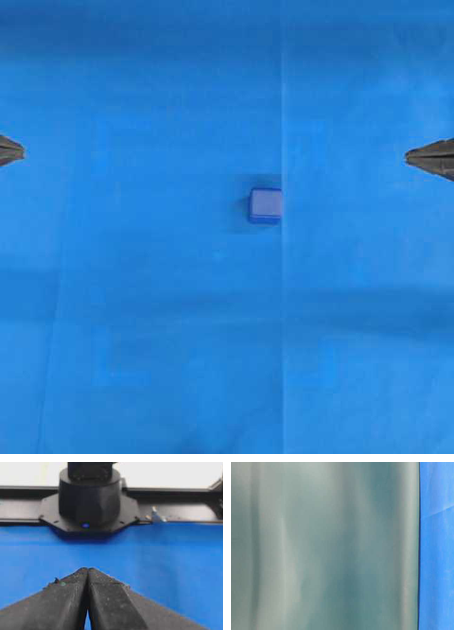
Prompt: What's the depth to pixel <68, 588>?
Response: 13.2 cm

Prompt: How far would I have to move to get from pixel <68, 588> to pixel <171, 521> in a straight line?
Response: 72.3 cm

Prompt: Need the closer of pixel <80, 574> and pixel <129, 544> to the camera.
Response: Pixel <80, 574>

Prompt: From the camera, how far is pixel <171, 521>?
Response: 83.9 cm

